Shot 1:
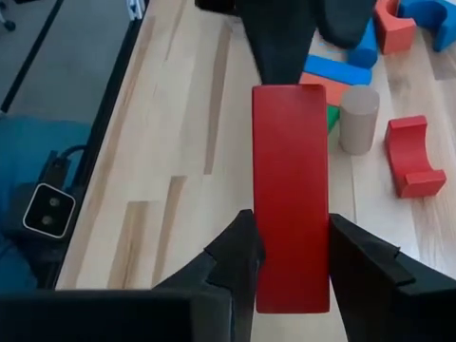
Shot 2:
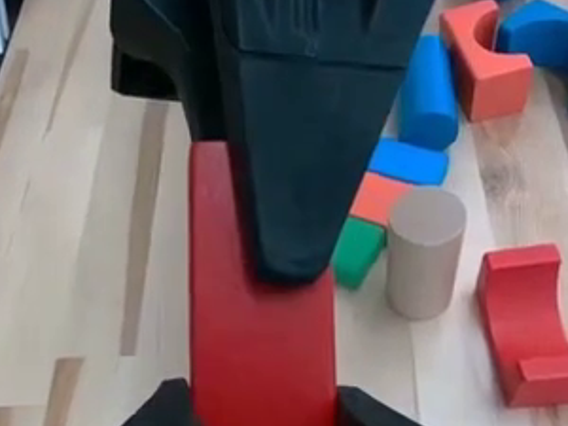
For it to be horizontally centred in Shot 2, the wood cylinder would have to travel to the left.
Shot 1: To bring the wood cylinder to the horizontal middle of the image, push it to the left.
